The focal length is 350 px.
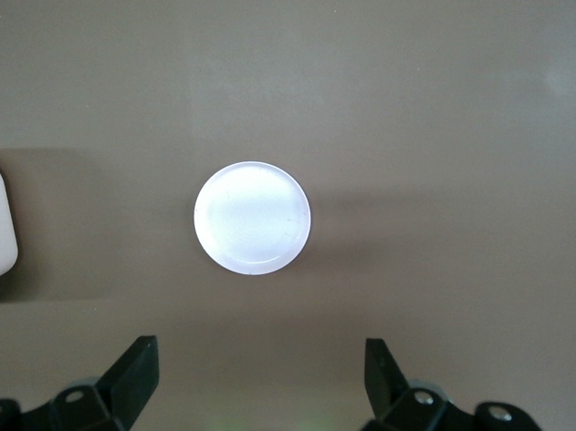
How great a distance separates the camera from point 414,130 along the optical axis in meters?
0.549

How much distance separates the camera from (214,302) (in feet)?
2.003

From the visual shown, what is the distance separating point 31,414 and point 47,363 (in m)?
0.674

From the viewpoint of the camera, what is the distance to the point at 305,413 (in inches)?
25.93

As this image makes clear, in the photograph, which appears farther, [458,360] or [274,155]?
[458,360]

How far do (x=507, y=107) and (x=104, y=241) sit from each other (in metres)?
0.680

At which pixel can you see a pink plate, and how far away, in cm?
(252,218), 57.7 cm

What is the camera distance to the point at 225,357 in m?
0.633

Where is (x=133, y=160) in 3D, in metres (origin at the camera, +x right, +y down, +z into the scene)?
(-0.244, -0.087, 0.559)

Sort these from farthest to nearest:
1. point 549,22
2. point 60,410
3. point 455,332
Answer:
point 455,332
point 549,22
point 60,410

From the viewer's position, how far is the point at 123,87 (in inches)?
21.09

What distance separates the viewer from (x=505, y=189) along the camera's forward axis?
56.9 centimetres

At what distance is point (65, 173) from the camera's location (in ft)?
1.847

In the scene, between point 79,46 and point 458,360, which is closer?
point 79,46

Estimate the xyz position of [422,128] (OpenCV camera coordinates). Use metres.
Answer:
(0.209, -0.135, 0.549)

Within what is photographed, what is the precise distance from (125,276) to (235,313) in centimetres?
19.8

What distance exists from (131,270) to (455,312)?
1.858ft

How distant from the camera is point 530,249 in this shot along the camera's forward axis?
59.1 cm
